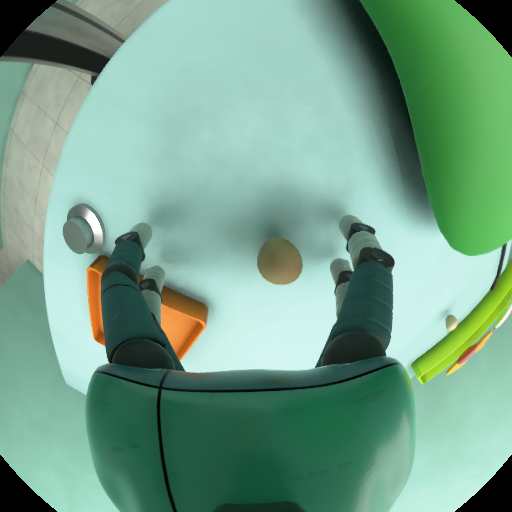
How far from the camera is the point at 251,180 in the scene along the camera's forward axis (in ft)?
0.429

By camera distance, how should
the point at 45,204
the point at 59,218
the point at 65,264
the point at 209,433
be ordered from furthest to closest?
1. the point at 45,204
2. the point at 65,264
3. the point at 59,218
4. the point at 209,433

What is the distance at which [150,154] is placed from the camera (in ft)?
0.372

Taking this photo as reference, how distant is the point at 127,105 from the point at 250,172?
110 mm

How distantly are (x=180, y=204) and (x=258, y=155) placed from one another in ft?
0.222

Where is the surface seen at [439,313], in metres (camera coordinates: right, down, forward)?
(0.380, 0.119, 0.264)

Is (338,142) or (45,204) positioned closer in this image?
(338,142)

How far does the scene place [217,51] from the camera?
0.252ft

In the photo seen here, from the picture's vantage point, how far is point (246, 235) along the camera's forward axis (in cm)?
15.4

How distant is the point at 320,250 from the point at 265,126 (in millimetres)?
110

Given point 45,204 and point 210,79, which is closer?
point 210,79

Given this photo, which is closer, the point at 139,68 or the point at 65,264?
the point at 139,68

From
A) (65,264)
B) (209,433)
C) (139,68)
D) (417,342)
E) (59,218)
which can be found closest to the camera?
(209,433)

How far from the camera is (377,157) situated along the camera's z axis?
0.121 metres

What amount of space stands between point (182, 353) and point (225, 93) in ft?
0.865

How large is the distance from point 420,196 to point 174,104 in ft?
0.741

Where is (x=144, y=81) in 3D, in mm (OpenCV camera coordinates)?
(-79, -123, 82)

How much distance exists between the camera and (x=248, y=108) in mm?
103

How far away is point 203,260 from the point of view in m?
0.164

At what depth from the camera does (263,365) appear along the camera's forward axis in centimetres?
27.4

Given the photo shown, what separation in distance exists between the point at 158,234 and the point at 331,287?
0.172 m

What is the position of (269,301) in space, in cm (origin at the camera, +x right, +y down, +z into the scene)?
(1.4, 4.6, 19.5)

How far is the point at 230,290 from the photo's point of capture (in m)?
0.184
